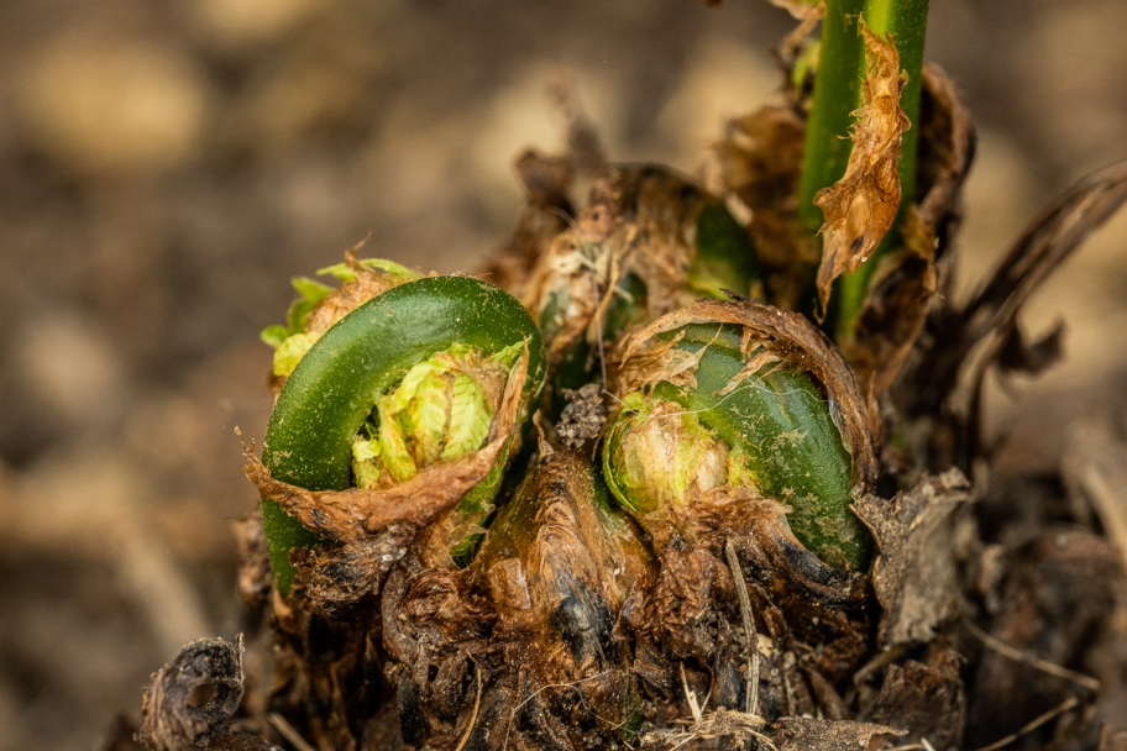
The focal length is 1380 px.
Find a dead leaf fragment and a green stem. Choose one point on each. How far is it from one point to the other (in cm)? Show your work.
Dead leaf fragment: pixel (866, 171), depth ~ 12.6 cm
Green stem: pixel (371, 376), depth ~ 11.8 cm
Difference in the image plane ~ 4.8 cm
Depth difference = 12.6 - 11.8 = 0.8 cm
Distance = sqrt(difference in the image plane**2 + depth difference**2) = sqrt(4.8**2 + 0.8**2) = 4.9 cm
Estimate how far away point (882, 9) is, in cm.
12.7
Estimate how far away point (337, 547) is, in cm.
12.3
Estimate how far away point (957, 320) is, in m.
0.149
